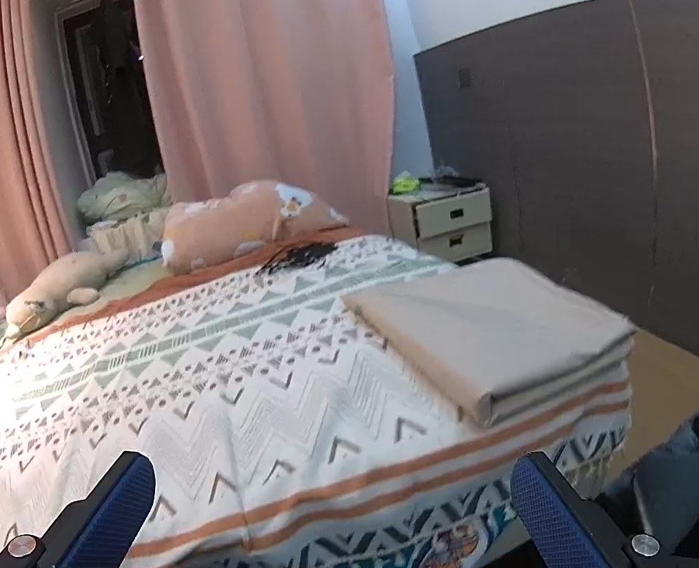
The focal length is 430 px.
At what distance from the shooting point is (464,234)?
81.13 inches

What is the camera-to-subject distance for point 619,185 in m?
1.269

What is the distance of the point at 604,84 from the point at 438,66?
3.415ft

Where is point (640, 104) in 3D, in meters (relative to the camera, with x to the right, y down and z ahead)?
(0.911, -0.592, 1.070)

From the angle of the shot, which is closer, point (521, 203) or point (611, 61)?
point (611, 61)

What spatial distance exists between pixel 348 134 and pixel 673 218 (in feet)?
5.169

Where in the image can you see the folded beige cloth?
(490, 329)

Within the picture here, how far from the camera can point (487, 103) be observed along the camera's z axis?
5.901 feet

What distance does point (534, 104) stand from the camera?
1.525 meters

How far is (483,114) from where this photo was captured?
1.857 metres

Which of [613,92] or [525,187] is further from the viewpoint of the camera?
[525,187]

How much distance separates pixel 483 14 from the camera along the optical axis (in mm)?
1602

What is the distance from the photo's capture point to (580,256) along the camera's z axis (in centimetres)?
156.3

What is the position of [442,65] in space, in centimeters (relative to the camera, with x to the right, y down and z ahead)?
(47.9, -112.4, 199.8)

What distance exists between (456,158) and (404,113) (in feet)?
1.445

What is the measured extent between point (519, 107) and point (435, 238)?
2.377 feet

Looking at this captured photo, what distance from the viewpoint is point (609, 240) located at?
1389mm
